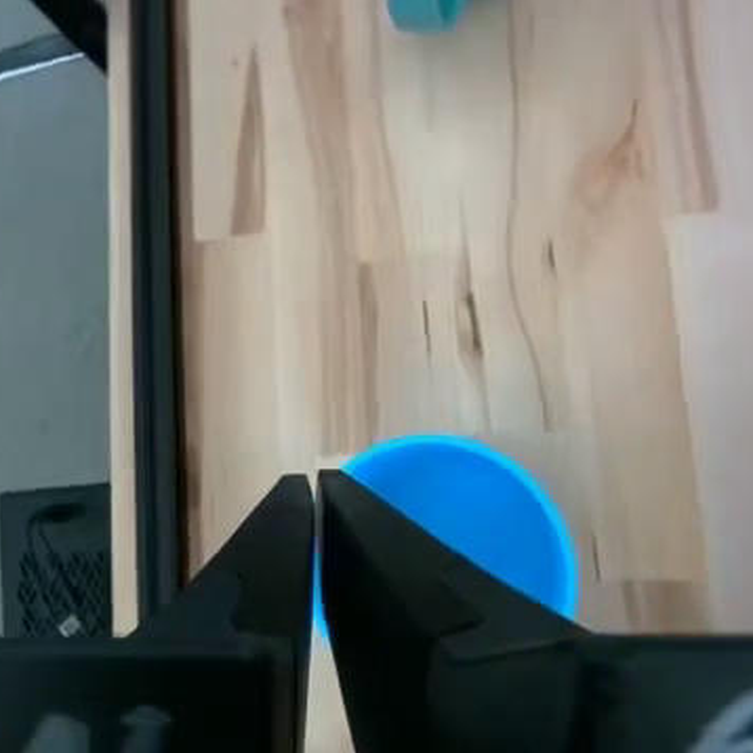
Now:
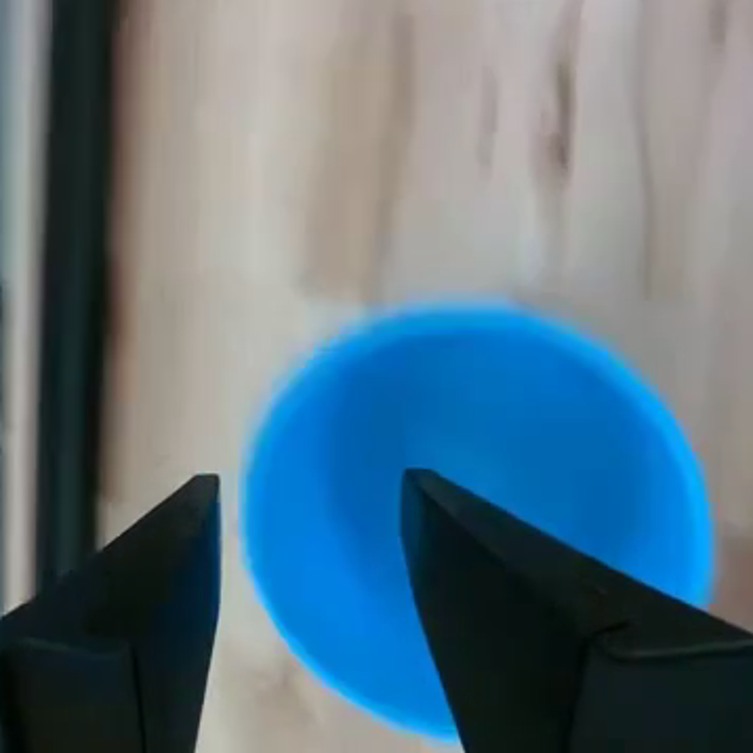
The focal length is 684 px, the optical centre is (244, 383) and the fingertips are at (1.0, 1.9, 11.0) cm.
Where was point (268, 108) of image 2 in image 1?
[284, 337]
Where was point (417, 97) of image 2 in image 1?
[380, 322]
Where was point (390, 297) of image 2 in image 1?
[378, 443]
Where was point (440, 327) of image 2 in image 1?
[411, 451]
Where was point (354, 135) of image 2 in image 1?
[343, 349]
